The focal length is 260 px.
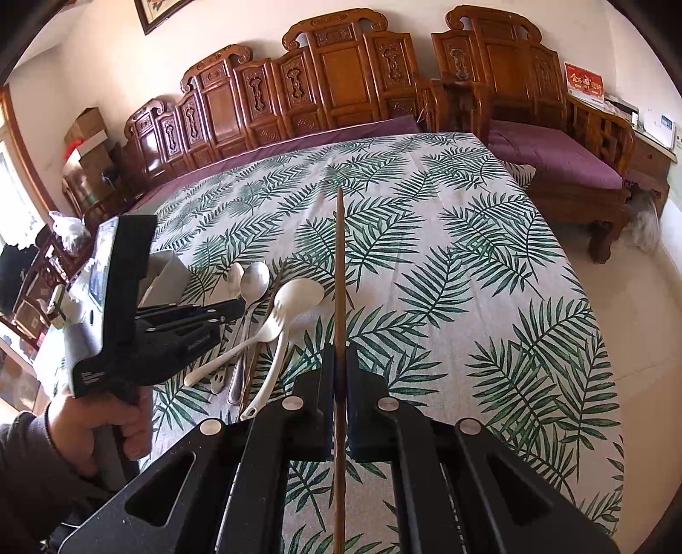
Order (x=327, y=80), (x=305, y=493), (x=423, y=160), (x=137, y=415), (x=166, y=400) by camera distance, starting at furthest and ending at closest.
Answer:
(x=327, y=80) → (x=423, y=160) → (x=166, y=400) → (x=305, y=493) → (x=137, y=415)

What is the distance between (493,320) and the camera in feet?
0.707

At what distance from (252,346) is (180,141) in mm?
1679

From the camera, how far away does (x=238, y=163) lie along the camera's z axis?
3.608 ft

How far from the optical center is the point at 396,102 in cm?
97.8

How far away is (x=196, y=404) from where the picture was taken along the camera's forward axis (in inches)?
8.89

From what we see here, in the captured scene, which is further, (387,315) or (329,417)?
(387,315)

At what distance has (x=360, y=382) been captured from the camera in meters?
0.092

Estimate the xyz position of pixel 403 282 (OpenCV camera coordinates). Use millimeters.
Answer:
(67, -6, 270)

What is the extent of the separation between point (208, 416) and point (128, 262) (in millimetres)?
178

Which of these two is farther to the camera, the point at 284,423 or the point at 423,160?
the point at 423,160

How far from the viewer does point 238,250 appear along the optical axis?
38.3 centimetres

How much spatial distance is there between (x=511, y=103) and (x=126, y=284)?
1453mm

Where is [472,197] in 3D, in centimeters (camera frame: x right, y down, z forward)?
(20.1, -13.7, 34.3)

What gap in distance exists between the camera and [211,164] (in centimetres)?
131.0

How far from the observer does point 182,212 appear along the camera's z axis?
1.905 feet

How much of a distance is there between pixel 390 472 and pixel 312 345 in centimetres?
13.7

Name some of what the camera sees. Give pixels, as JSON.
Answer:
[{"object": "dark brown chopstick", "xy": [340, 264]}]
